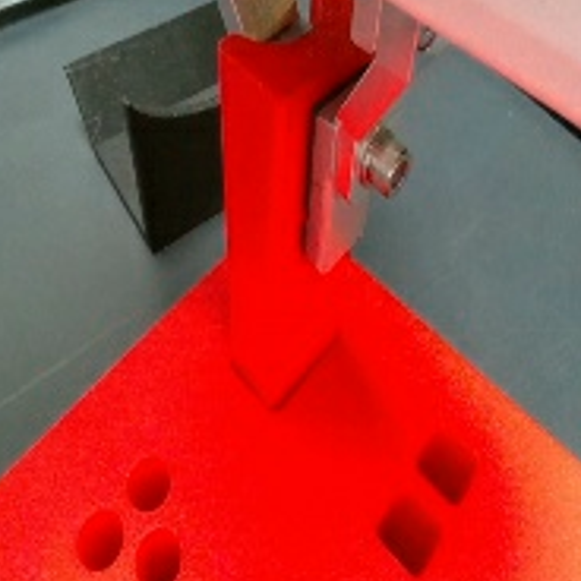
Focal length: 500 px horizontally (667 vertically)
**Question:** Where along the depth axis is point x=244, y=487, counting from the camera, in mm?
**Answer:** 169 mm

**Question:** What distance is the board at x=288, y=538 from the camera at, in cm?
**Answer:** 16.2 cm

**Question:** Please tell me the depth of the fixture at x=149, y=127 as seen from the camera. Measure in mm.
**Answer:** 241 mm

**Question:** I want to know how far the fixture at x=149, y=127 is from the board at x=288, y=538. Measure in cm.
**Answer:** 16.1 cm

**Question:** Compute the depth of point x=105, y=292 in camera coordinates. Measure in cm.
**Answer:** 26.7 cm

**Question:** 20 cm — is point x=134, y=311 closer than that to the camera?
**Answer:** no

